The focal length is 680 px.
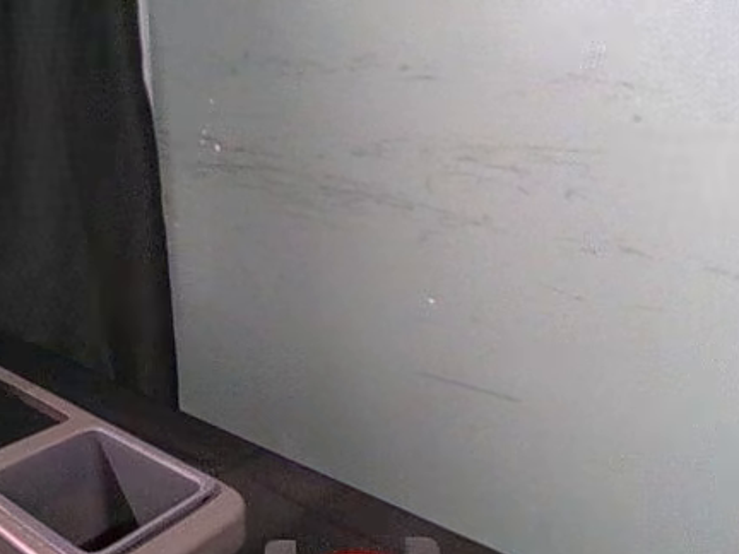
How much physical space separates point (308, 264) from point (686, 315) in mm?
416

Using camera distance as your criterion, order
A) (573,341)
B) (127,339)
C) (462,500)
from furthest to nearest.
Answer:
(127,339), (462,500), (573,341)

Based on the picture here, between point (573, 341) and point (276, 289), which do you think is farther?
point (276, 289)

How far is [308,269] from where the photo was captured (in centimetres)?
83.3

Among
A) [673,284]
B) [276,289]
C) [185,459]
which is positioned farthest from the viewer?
[276,289]

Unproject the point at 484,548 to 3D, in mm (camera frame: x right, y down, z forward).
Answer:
(74, 174, 430)

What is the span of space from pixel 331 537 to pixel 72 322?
0.659 meters

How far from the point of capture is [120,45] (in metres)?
0.852

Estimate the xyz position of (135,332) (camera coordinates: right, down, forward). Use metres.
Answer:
(-0.343, 0.082, 0.961)

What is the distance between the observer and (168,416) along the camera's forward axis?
0.551 m

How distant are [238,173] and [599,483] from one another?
0.551m

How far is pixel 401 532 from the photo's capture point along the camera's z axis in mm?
441

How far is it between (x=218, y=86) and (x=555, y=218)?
44.6 centimetres

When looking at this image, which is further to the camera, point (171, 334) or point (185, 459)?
point (171, 334)

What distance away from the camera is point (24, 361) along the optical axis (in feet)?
2.135

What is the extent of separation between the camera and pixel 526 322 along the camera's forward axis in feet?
2.295

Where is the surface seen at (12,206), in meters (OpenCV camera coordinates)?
(-0.471, -0.095, 0.854)

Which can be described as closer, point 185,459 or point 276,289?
point 185,459

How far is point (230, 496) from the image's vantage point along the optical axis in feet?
0.668

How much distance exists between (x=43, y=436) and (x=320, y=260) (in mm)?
602

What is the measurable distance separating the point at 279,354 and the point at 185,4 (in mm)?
461

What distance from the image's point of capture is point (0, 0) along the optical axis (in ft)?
2.547

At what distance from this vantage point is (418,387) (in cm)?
78.8
